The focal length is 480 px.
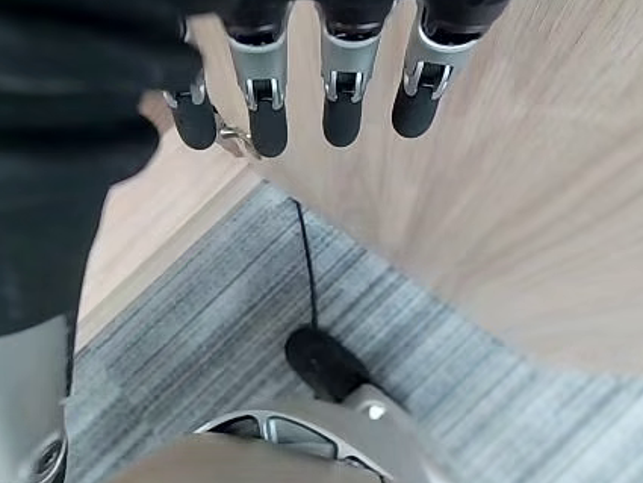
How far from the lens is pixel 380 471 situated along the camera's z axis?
0.176 metres

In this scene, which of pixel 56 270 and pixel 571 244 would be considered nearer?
pixel 56 270

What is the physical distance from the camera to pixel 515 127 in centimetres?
22.6

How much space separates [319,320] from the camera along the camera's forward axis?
2.085ft

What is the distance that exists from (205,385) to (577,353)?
16.62 inches

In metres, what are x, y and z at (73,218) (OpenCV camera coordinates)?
(-0.032, -0.003, 0.058)

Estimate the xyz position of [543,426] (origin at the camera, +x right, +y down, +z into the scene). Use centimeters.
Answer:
(26.4, 22.3, 61.6)

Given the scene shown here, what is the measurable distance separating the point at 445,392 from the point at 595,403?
17.2 cm

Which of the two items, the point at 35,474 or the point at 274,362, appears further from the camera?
the point at 274,362

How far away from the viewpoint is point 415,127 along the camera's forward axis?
157mm

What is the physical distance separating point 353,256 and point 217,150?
0.751 feet

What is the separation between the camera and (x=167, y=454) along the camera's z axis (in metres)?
0.152

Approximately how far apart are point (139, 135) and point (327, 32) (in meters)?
0.078

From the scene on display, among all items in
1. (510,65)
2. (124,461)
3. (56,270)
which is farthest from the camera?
(124,461)

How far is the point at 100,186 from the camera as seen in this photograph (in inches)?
2.32

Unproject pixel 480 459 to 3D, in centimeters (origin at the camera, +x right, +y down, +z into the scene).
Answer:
(19.0, 26.5, 60.8)

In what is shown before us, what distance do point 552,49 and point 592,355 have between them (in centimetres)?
33.5

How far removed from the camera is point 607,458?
2.005ft

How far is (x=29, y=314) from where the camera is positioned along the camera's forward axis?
6.0 centimetres

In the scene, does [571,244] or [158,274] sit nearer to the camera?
[571,244]

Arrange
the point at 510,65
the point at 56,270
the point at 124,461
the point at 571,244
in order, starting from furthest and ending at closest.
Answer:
the point at 124,461, the point at 571,244, the point at 510,65, the point at 56,270

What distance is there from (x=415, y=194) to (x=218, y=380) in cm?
39.4

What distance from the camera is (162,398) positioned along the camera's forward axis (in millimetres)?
613
